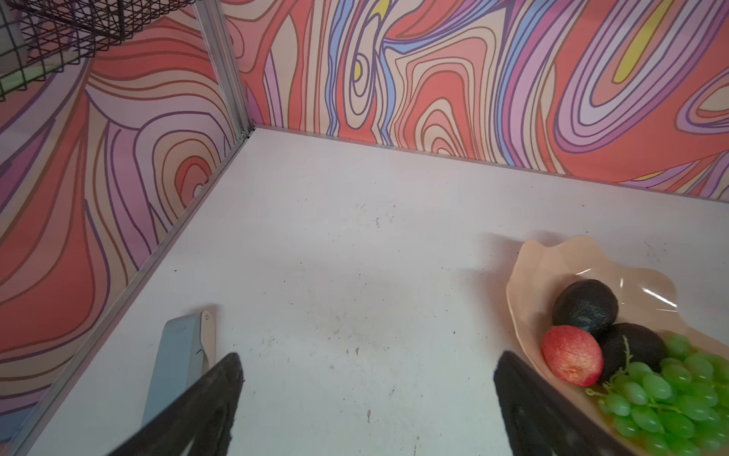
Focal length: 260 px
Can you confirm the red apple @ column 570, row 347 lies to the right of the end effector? yes
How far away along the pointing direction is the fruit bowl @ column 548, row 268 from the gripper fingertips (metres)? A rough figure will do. 0.24 metres
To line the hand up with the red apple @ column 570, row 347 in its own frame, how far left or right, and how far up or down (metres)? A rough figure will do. right 0.24 metres and down 0.16 metres
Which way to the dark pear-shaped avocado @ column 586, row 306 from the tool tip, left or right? right
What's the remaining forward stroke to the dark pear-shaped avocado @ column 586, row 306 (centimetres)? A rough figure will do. 18 centimetres
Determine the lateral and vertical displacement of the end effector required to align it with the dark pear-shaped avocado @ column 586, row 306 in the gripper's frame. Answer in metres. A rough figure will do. right 0.28 metres and down 0.14 metres
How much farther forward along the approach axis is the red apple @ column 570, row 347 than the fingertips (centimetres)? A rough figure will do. 14 centimetres
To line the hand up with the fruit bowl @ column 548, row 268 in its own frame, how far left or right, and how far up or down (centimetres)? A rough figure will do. right 27 centimetres and down 14 centimetres
